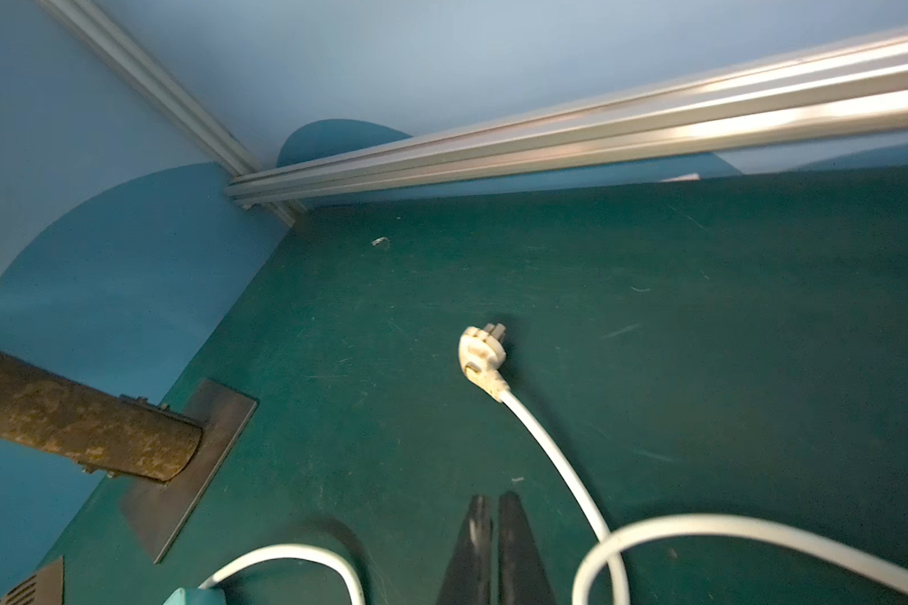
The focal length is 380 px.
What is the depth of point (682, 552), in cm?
18.1
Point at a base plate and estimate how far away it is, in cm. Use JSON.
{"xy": [155, 504], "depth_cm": 39.4}
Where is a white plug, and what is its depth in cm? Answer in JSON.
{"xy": [481, 353], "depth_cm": 27.3}
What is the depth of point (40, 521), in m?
0.48
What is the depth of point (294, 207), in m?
0.66
